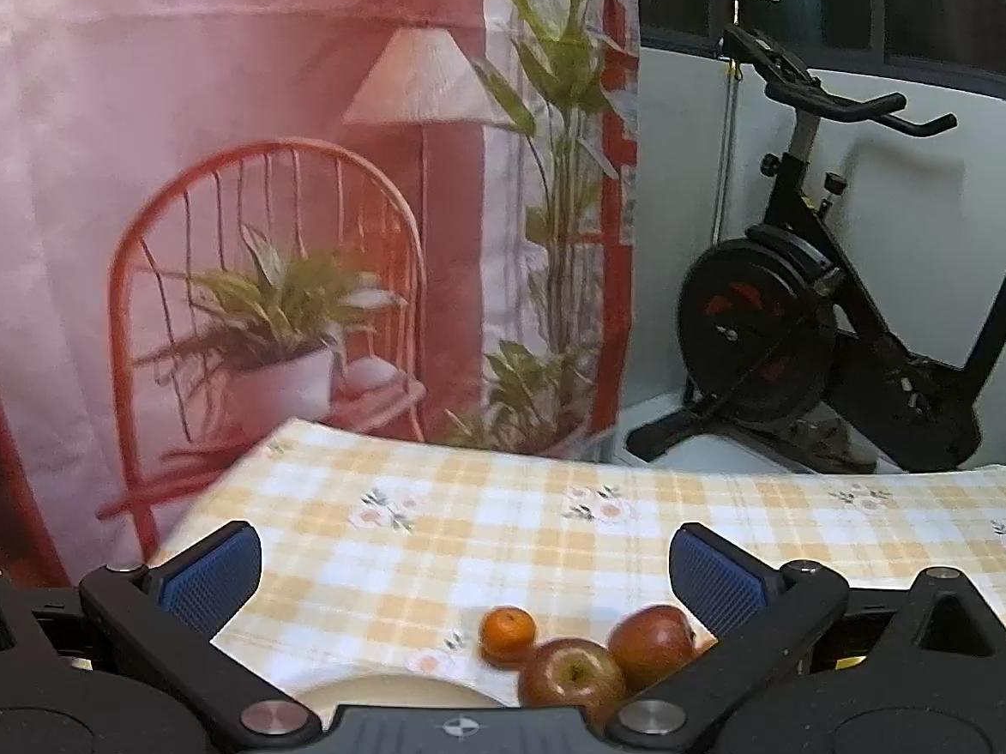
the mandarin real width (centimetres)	4
